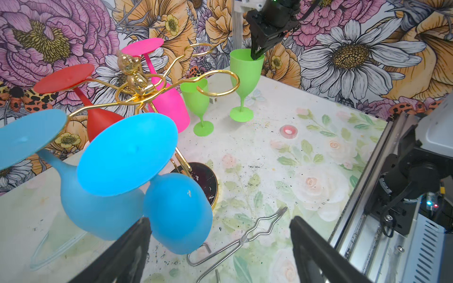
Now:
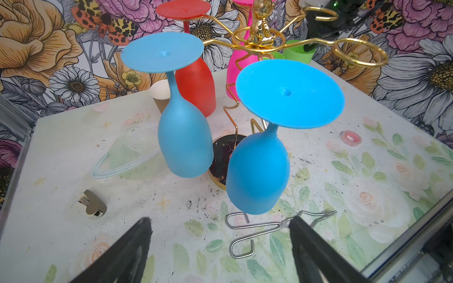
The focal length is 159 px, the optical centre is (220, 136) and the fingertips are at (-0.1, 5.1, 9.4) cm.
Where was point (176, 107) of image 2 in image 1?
[69, 180]
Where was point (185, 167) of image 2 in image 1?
[111, 231]
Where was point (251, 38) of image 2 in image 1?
[132, 91]
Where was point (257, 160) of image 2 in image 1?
[156, 206]
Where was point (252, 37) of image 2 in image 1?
[133, 90]
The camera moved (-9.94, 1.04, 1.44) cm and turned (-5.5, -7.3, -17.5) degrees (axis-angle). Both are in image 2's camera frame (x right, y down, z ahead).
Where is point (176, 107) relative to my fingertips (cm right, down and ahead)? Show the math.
Match in image 1: (69, 180)
Lens distortion: small
Without the rotation = (69, 180) rotated by (5.5, 7.3, 17.5) degrees = (101, 122)
Disparity in x = 101 − 176 = -75 px
Pixels from centre = 101 − 220 = -119 px
Depth = (focal length × move right − pixels from centre × move ahead) ÷ disparity = (159 × (-9.94) − (-119) × 1.44) ÷ (-75) = (-1580.46 − (-171.36)) ÷ (-75) = -1409.1 ÷ (-75) = 18.8 cm
Right of the camera ≈ -5.3 cm
Down from the camera ≈ -3.2 cm
Offset = (right, down, depth) − fingertips = (-5.3, -3.2, 18.8) − (-0.1, 5.1, 9.4) = (-5.2, -8.3, 9.4) cm
Between the fingers? no
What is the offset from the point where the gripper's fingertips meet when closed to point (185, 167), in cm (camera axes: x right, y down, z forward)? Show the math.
Match in image 1: (111, 231)
Lens distortion: small
Without the rotation = (111, 231) rotated by (5.5, 7.3, 17.5) degrees = (124, 176)
Disparity in x = 124 − 185 = -61 px
Pixels from centre = 124 − 220 = -96 px
Depth = (focal length × move right − pixels from centre × move ahead) ÷ disparity = (159 × (-9.94) − (-96) × 1.44) ÷ (-61) = (-1580.46 − (-138.24)) ÷ (-61) = -1442.22 ÷ (-61) = 23.6 cm
Right of the camera ≈ -5.3 cm
Down from the camera ≈ 4.4 cm
Offset = (right, down, depth) − fingertips = (-5.3, 4.4, 23.6) − (-0.1, 5.1, 9.4) = (-5.2, -0.7, 14.2) cm
Between the fingers? no
